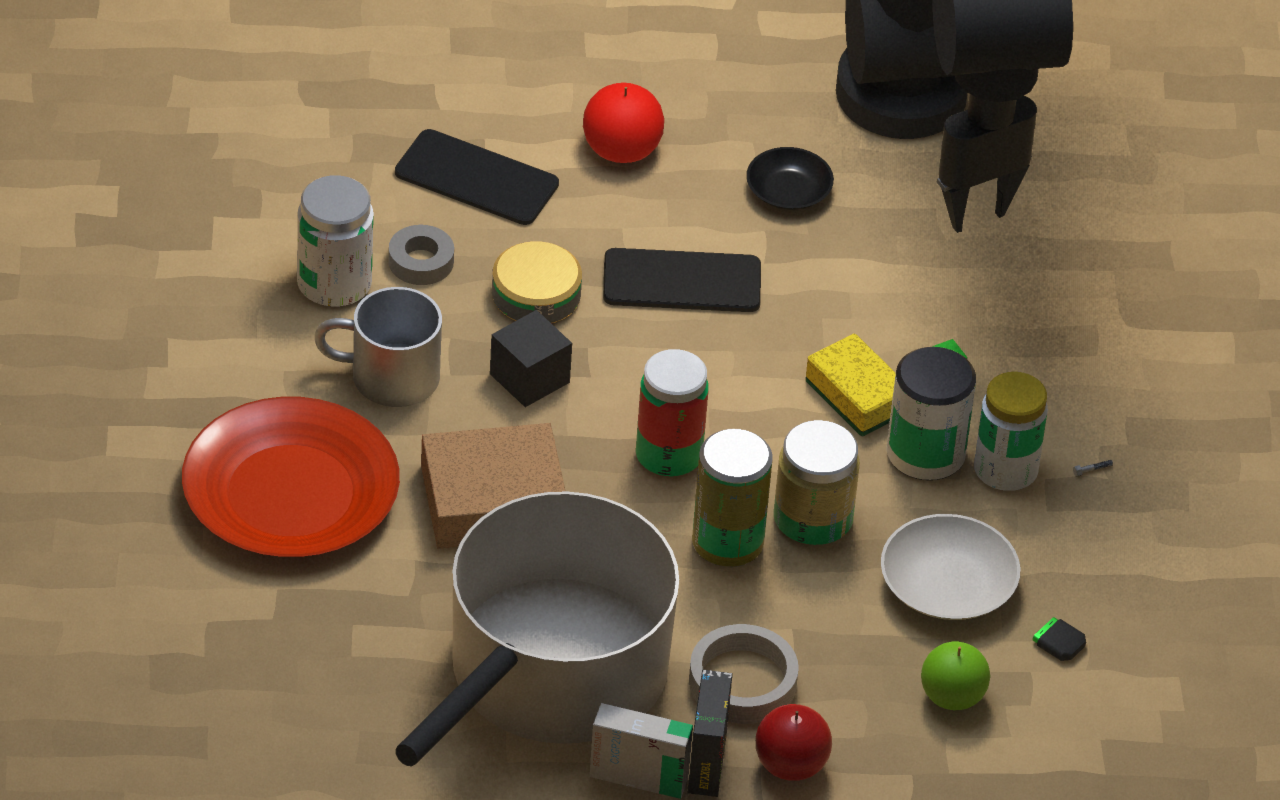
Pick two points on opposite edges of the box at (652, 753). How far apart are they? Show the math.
Actual span ≈ 8.8 cm
Edges: (592, 739), (689, 762)
Span in pixels = sqrt((689 - 592)^2 + (762 - 739)^2) = 100 px
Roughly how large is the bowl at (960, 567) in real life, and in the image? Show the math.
Actual span ≈ 12.6 cm
Edges: (881, 567), (1019, 567)
Span in pixels = 1019 - 881 = 138 px
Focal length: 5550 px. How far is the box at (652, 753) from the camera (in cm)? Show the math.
Distance from the camera = focal length * actual span / span in pixels = 5550 * 8.8 / 100 = 488.4 cm
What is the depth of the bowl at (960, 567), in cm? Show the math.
Distance from the camera = focal length * actual span / span in pixels = 5550 * 12.6 / 138 = 506.7 cm
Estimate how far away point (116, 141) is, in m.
5.399
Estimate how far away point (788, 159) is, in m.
5.416
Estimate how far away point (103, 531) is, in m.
5.049
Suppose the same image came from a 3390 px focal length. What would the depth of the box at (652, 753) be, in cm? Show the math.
Distance from the camera = focal length * actual span / span in pixels = 3390 * 8.8 / 100 = 298.3 cm
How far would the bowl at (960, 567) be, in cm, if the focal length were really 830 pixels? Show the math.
Distance from the camera = focal length * actual span / span in pixels = 830 * 12.6 / 138 = 75.8 cm
